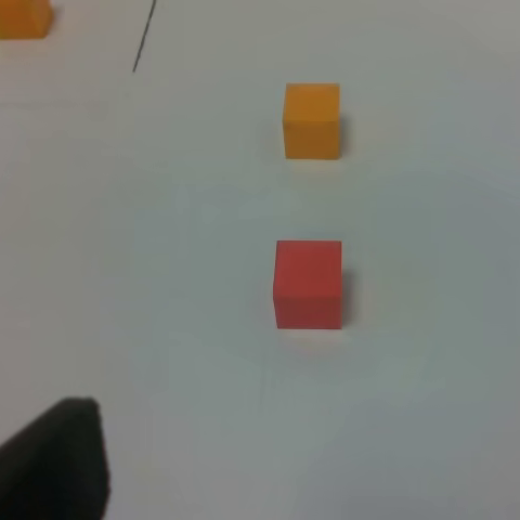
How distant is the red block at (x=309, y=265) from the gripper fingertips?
About 27.8 cm
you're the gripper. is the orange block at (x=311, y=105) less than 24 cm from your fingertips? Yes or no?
No
